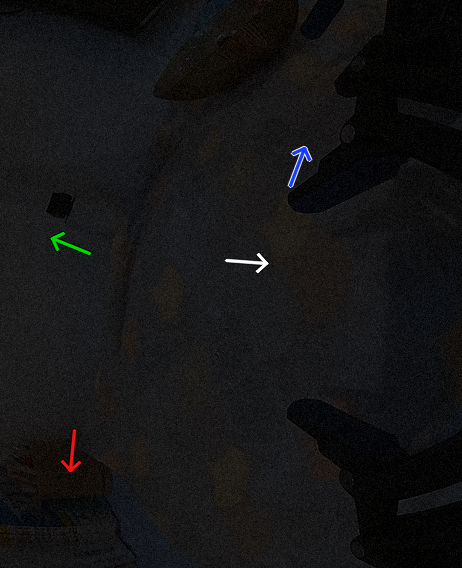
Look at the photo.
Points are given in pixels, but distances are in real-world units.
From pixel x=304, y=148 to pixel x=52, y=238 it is 363 millimetres.
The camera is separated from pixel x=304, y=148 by 195 millimetres.
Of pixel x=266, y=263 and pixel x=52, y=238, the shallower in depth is pixel x=266, y=263.
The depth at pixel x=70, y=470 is 271 millimetres.
